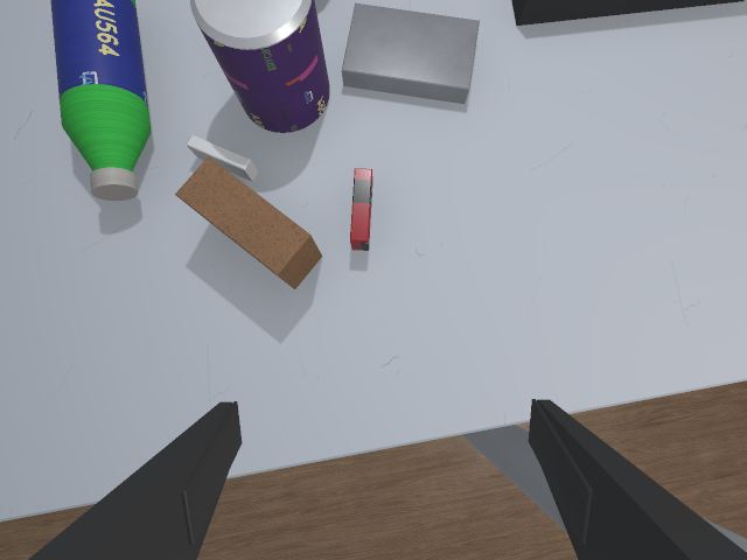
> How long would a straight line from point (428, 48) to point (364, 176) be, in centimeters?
12
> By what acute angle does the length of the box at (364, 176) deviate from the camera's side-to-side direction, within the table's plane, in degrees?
87
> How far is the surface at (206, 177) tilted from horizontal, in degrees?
0
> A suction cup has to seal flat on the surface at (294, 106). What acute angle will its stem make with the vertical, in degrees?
90
